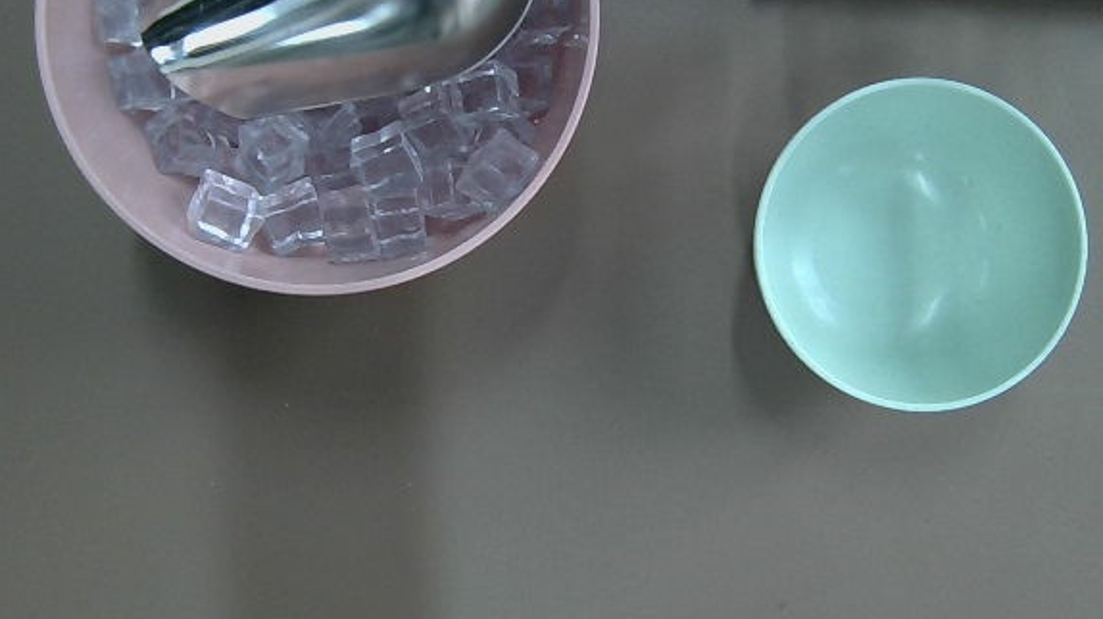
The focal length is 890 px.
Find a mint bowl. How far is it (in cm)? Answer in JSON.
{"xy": [921, 247], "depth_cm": 39.9}
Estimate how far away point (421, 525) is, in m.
0.402
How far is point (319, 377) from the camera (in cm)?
40.3
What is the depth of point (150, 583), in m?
0.398
